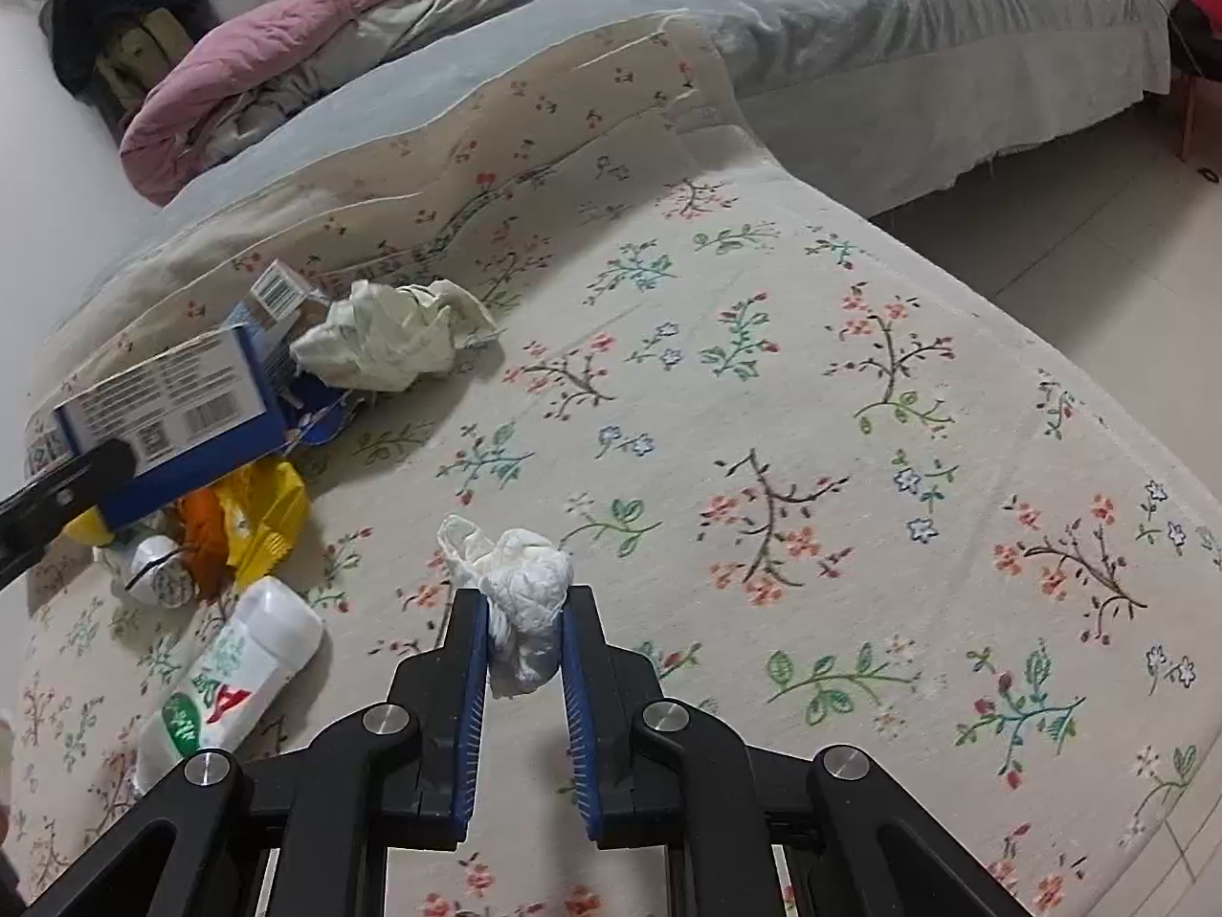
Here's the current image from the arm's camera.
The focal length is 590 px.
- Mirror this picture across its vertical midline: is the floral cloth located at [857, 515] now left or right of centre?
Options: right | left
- left
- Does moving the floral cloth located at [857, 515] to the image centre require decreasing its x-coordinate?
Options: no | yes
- yes
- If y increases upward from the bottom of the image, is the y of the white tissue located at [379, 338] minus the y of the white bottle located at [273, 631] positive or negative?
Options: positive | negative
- positive
